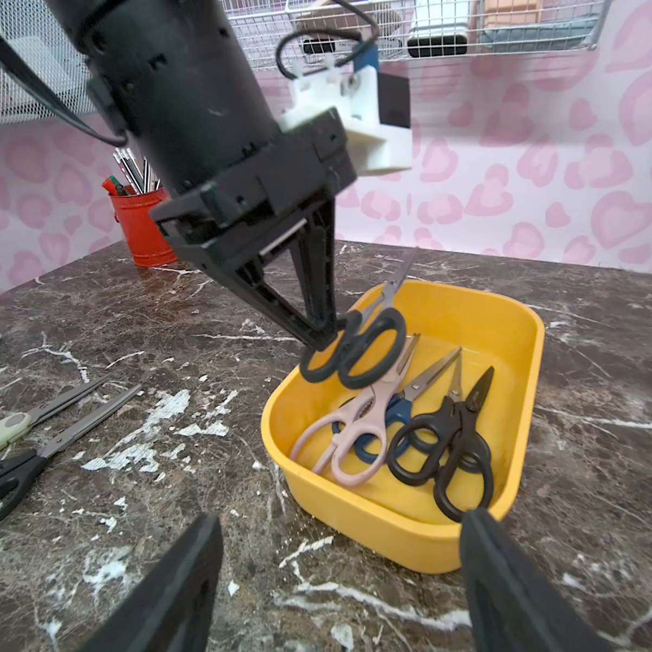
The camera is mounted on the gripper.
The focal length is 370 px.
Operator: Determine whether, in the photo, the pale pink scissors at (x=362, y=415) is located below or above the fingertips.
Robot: The pale pink scissors at (x=362, y=415) appears above the fingertips in the photo.
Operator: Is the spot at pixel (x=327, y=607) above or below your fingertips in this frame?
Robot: The spot at pixel (x=327, y=607) appears below the fingertips in the frame.
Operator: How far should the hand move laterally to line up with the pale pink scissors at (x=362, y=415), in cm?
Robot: Seen from the wrist camera, the pale pink scissors at (x=362, y=415) is offset from the fingertips by 2.1 cm right.
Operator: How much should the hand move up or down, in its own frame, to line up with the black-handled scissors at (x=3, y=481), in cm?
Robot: The up/down offset of the black-handled scissors at (x=3, y=481) from the tool axis, in the tool frame, is 14.4 cm down.
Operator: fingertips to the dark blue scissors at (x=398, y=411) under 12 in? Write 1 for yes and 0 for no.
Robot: 1
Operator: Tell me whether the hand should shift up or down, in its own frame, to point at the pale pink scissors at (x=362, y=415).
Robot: To aim directly at the pale pink scissors at (x=362, y=415), the end effector must shift, in its own frame, down.
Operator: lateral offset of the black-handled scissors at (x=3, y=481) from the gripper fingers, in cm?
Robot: The side offset from the fingertips to the black-handled scissors at (x=3, y=481) works out to 26.5 cm left.
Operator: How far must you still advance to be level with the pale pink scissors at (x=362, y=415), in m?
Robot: In the pointing direction, the distance still to close between the jaws and the pale pink scissors at (x=362, y=415) is 0.182 m.
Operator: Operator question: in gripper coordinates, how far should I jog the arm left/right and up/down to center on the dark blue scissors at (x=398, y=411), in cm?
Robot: To center the dark blue scissors at (x=398, y=411) on the tool axis, the gripper moves 5.3 cm right and 11.4 cm down.
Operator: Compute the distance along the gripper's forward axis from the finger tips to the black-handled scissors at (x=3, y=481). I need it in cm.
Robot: The black-handled scissors at (x=3, y=481) lies ahead of the gripper tips, along the gripper axis, by 14.3 cm.
